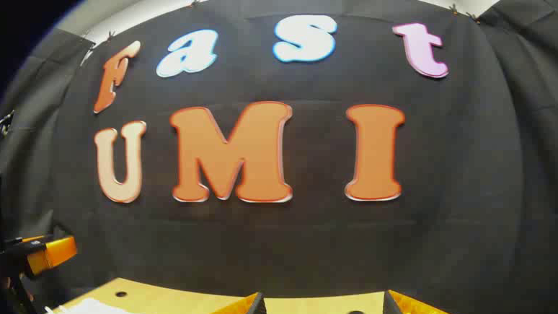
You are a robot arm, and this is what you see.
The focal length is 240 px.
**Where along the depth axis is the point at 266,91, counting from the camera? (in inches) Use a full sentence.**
Along the camera's viewing axis, the point at 266,91 is 24.2 inches out.

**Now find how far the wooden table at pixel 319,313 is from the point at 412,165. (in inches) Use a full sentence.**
As the crow flies, the point at 412,165 to the wooden table at pixel 319,313 is 23.1 inches.

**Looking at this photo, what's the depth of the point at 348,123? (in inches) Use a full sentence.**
From the lens, the point at 348,123 is about 23.7 inches away.

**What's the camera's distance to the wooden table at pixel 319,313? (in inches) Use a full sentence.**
The distance between the lens and the wooden table at pixel 319,313 is 21.2 inches.

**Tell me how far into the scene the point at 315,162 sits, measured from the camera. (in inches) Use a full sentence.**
From the lens, the point at 315,162 is about 24.1 inches away.

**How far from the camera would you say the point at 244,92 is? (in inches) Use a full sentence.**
Measured from the camera, the point at 244,92 is 24.5 inches away.

